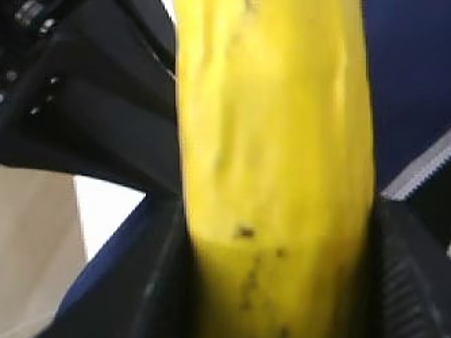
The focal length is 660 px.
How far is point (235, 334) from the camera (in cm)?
10.1
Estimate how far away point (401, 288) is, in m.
0.09
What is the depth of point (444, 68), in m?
0.18
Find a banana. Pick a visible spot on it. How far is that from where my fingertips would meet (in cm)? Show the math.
Where the fingertips would meet: at (278, 241), depth ≈ 12.1 cm
Banana: at (269, 114), depth ≈ 10.0 cm
Ahead = object depth - fingertip depth = 10.0 - 12.1 = -2.1 cm
Right of the fingertips ≈ -0.1 cm
Down from the fingertips ≈ -2.4 cm
Straight-line distance = √(ahead² + right² + down²) = √((-2.1)² + (-0.1)² + (-2.4)²) = 3.2 cm
